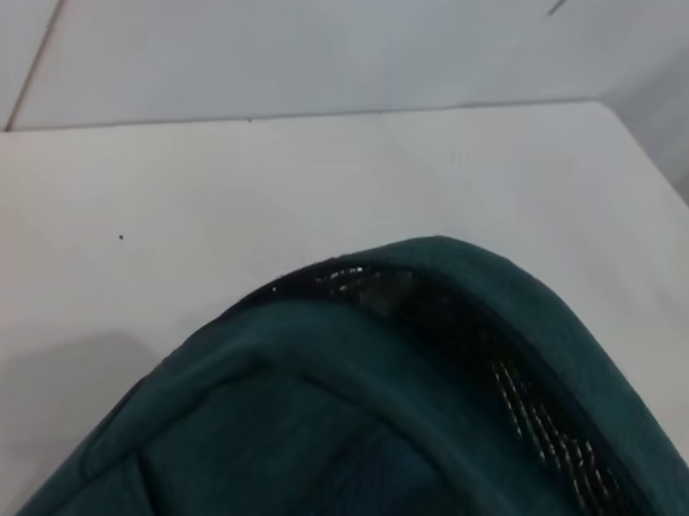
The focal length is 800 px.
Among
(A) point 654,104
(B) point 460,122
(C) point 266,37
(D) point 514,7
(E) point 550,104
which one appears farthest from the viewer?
(A) point 654,104

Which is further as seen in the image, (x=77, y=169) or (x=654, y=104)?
(x=654, y=104)

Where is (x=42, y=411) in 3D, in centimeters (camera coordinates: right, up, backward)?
(-12.2, -6.2, -32.6)

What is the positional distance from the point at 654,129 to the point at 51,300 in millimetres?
903

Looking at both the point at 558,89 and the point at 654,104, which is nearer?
the point at 558,89

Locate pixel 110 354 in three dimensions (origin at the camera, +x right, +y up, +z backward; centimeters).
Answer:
(-10.4, -4.3, -35.7)

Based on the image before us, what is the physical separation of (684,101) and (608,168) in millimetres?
311

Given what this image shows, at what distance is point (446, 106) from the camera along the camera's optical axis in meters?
0.644

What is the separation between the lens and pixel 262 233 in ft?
1.493

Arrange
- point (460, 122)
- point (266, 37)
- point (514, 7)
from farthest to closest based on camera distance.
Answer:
point (460, 122), point (514, 7), point (266, 37)

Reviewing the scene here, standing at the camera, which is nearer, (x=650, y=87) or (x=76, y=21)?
(x=76, y=21)

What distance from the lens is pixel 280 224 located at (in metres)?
0.468

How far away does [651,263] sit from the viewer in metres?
0.711

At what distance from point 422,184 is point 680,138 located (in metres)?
0.763

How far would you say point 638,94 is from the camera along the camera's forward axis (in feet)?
2.885

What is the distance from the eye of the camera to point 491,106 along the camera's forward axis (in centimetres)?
69.5

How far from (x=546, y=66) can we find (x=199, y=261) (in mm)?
387

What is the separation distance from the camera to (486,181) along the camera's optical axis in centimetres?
62.9

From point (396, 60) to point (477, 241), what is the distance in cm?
14.2

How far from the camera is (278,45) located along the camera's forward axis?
0.443 metres

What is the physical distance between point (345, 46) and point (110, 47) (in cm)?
15.1

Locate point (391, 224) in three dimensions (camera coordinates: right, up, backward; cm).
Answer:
(3.1, 2.2, -52.8)

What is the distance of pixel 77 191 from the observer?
1.306ft
